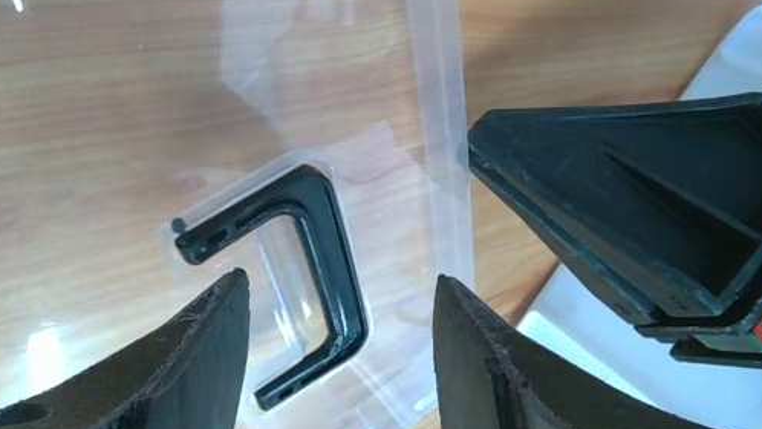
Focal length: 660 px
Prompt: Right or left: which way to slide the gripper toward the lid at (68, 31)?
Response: Left.

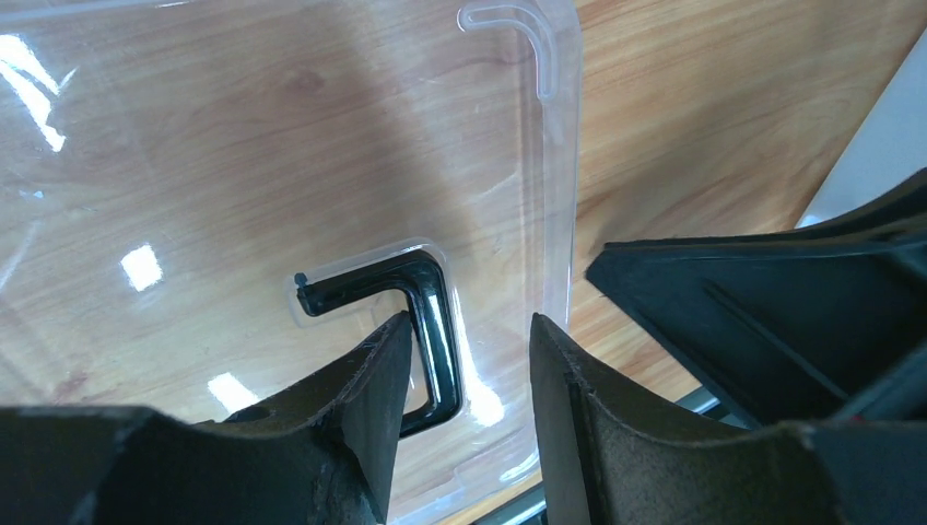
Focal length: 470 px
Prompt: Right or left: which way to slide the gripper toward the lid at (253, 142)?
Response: Left.

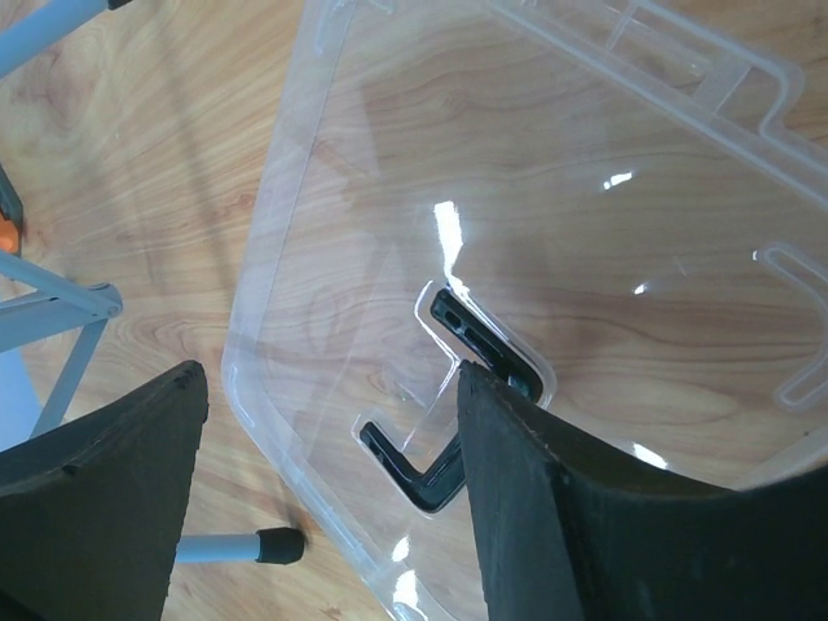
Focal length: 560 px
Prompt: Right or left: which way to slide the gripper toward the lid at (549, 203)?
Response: Right.

